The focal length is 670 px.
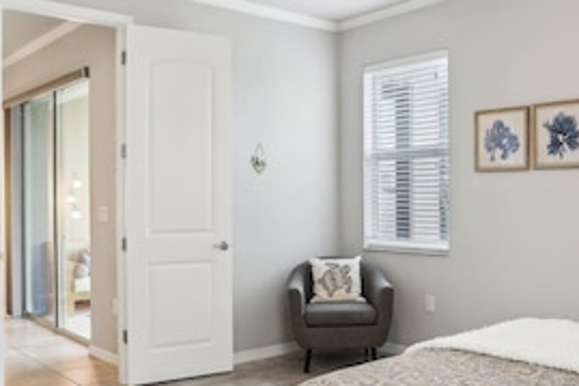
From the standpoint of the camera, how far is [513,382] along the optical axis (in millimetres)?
1823

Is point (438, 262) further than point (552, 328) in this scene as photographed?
Yes

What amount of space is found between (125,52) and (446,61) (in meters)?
2.17

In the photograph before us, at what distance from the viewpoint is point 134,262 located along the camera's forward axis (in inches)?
174

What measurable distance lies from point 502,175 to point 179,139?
2151 mm

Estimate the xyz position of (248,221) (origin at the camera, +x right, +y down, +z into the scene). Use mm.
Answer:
(-292, 211, 5027)

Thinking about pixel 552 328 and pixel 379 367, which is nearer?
pixel 379 367

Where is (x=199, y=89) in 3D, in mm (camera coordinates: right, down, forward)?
(-606, -704, 4656)

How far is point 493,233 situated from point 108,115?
2877 millimetres

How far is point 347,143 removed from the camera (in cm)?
547

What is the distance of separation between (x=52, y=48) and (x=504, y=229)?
4040mm

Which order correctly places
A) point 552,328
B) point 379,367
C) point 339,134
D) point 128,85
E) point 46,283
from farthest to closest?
1. point 46,283
2. point 339,134
3. point 128,85
4. point 552,328
5. point 379,367

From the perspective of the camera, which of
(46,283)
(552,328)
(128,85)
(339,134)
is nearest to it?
(552,328)

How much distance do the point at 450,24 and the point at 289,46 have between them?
130 centimetres

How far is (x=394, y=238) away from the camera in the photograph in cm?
516

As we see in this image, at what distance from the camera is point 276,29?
5205 millimetres

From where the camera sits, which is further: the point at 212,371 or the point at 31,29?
the point at 31,29

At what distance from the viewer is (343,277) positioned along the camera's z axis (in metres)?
4.92

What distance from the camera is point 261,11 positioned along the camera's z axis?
16.6 ft

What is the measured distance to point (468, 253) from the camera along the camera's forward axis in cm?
450

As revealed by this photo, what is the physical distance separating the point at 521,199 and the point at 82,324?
3.98 meters

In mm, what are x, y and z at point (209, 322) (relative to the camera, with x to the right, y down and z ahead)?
(-537, 891, 4662)

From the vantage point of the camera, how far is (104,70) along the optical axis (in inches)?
199
